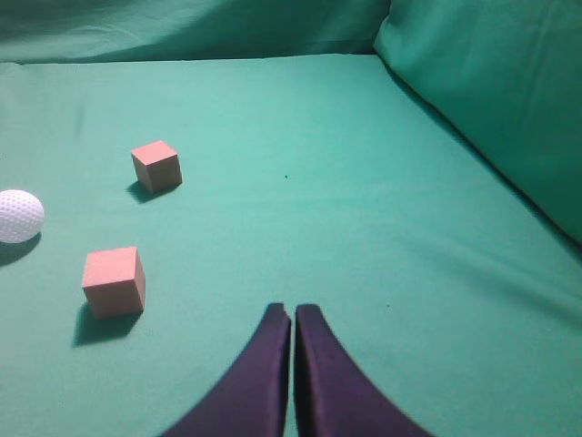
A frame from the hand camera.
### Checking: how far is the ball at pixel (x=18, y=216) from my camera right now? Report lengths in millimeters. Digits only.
328

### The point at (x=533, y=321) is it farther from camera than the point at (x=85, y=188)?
Nope

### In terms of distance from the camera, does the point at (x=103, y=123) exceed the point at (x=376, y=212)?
Yep

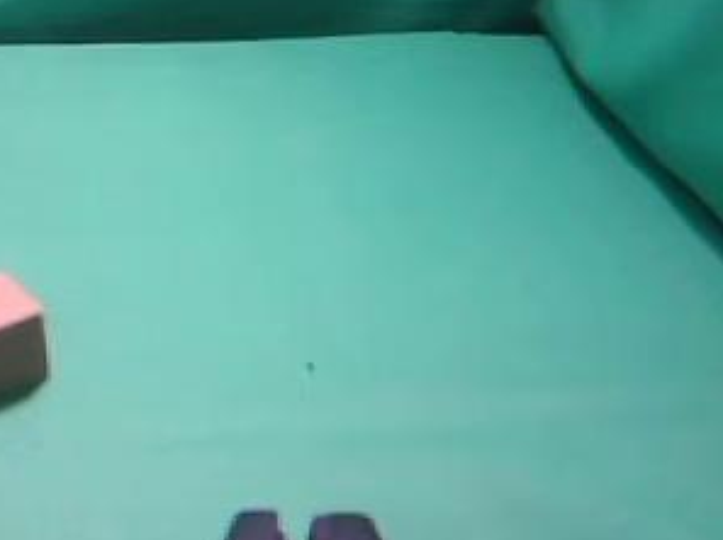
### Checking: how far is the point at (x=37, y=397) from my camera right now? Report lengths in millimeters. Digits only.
425

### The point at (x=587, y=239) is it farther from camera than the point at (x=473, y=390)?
Yep

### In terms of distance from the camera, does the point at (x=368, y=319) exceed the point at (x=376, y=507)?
Yep

